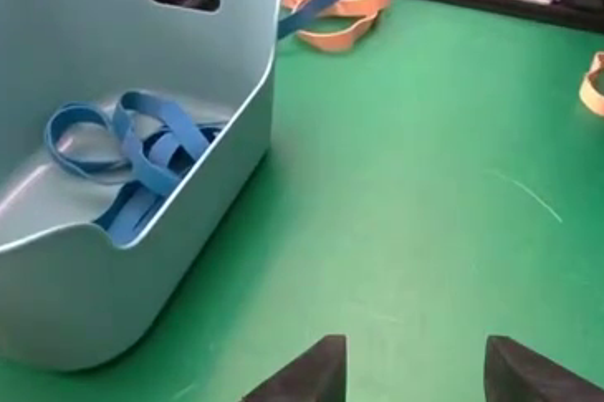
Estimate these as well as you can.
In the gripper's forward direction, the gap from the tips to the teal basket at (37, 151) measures 28.7 cm.
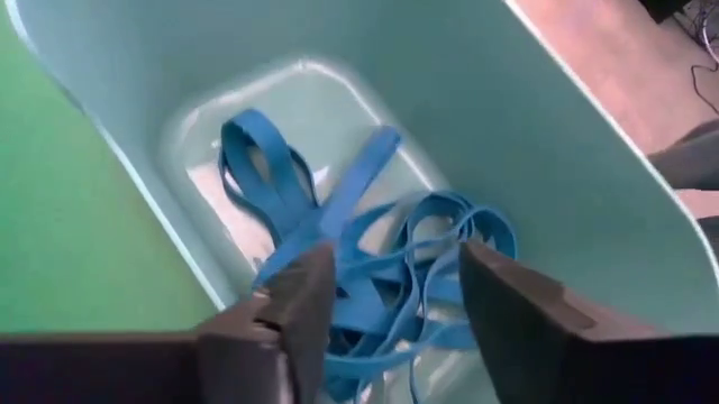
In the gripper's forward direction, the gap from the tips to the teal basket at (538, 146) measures 11.5 cm.
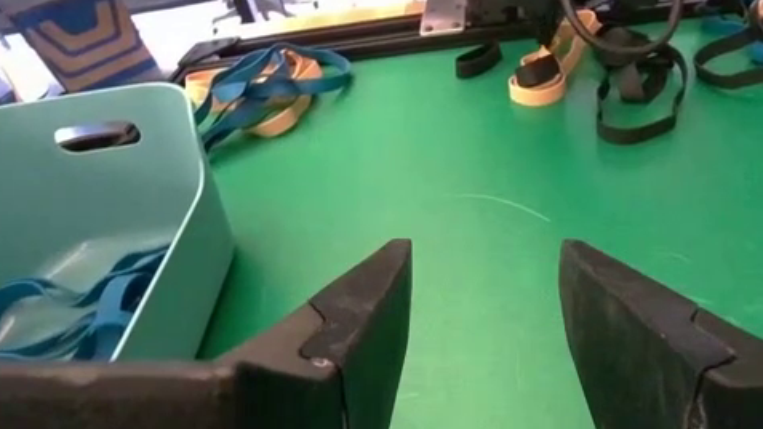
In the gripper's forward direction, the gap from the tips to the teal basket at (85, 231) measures 24.3 cm.
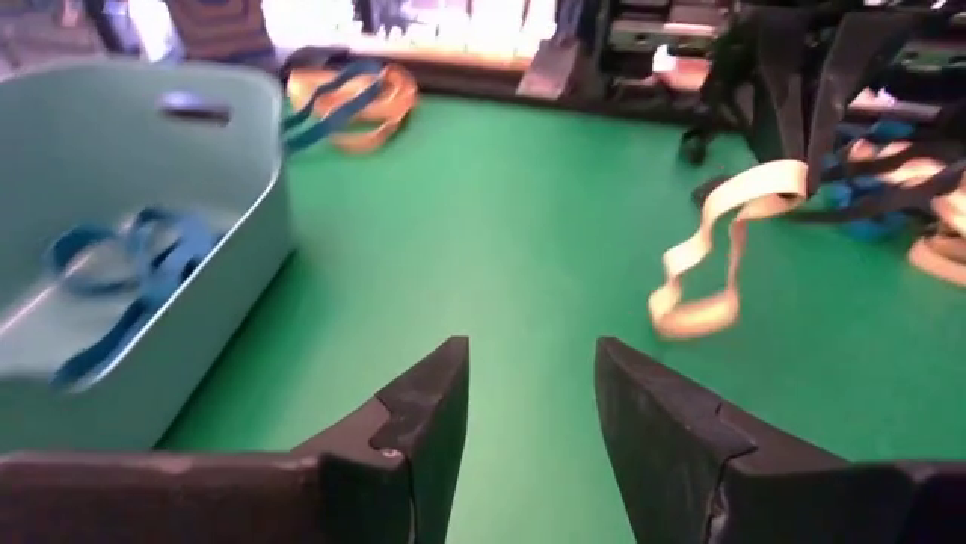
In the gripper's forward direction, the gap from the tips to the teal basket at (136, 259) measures 20.9 cm.
